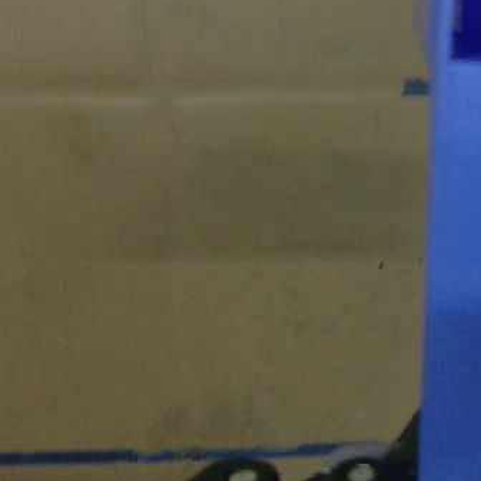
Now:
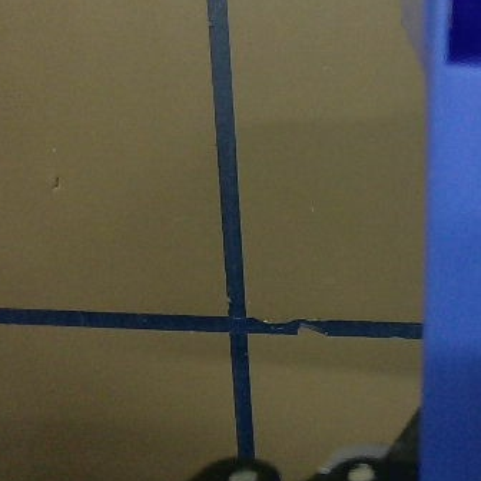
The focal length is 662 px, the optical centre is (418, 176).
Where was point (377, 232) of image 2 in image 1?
out of view
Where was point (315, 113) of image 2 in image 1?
out of view
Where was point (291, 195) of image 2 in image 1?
out of view
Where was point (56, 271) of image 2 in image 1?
out of view
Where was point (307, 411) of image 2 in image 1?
out of view
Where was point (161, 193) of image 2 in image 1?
out of view
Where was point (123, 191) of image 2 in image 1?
out of view
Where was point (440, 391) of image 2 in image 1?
on the gripper
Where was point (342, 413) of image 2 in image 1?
out of view
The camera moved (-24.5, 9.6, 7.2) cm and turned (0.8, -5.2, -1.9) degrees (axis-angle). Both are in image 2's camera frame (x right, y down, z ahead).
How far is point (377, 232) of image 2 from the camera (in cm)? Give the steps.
Match in image 1: out of view, so can't triangulate
Depth by eye ≈ 36.0 cm
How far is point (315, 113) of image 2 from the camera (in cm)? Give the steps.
Match in image 1: out of view, so can't triangulate
Depth by eye ≈ 34.6 cm
